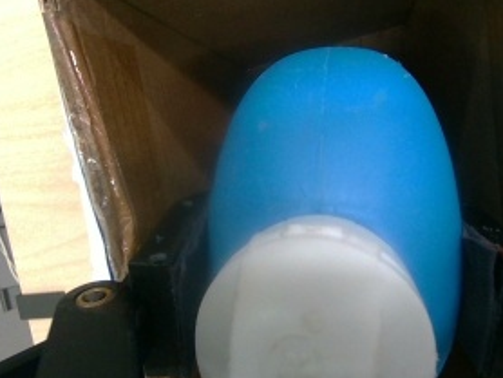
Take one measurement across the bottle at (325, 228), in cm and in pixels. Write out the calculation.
Physical size ≈ 5.3 cm
Opposite edges: (208, 228), (460, 228)
Size in the image = 460 - 208 = 252 px
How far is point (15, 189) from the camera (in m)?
0.31
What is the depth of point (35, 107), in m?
0.29
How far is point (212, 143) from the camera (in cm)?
15.9
